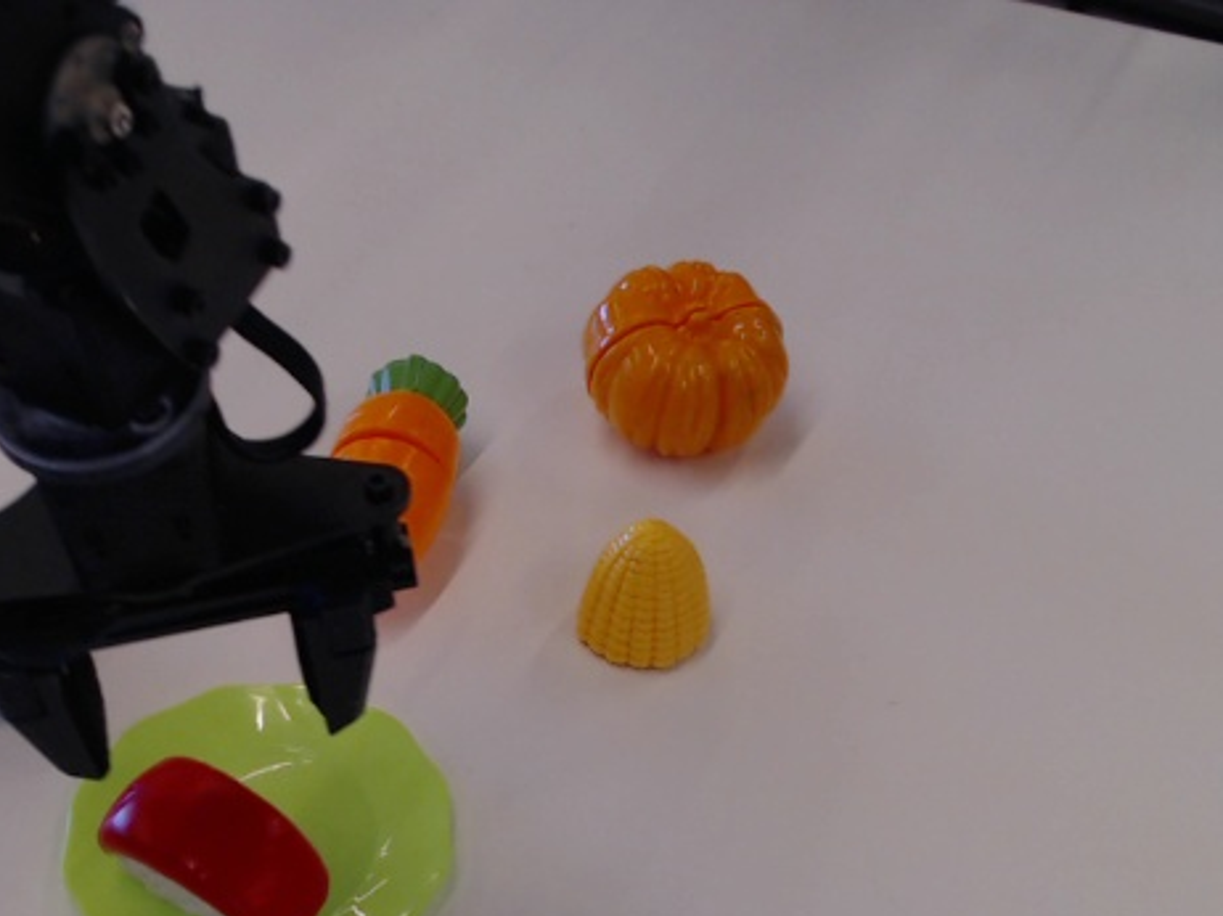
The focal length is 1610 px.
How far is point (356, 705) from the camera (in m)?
0.35
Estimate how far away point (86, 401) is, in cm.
26.2
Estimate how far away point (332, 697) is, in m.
0.35
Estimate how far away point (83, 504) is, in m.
0.29
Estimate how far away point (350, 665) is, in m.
0.34
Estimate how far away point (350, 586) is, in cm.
32.2
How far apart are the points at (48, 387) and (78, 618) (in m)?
0.07
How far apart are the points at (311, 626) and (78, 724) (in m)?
0.06
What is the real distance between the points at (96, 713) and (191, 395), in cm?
11.4
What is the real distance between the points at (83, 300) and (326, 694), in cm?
12.7
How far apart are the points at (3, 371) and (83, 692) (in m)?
0.10
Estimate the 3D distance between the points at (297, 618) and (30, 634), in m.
0.05
